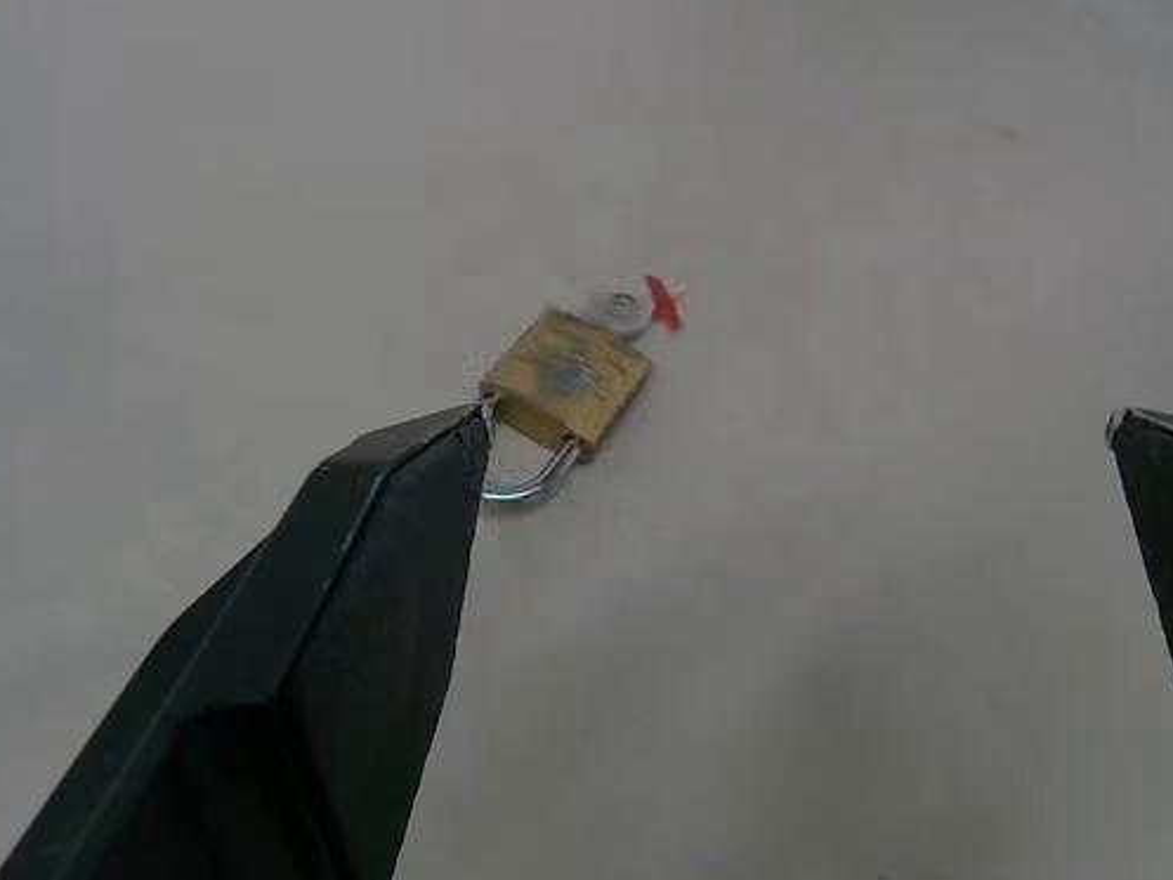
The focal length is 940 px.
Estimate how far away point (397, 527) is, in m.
0.075
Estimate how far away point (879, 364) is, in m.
0.210
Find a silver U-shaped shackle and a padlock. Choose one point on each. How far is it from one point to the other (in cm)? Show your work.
Silver U-shaped shackle: at (541, 484), depth ≈ 17.4 cm
Padlock: at (567, 378), depth ≈ 18.4 cm
Offset across the image ≈ 2.0 cm
Depth offset = 18.4 − 17.4 = 1.0 cm
Straight-line distance = √(offset across the image² + depth offset²) = √(2.0² + 1.0²) = 2.2 cm
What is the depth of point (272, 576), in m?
0.065
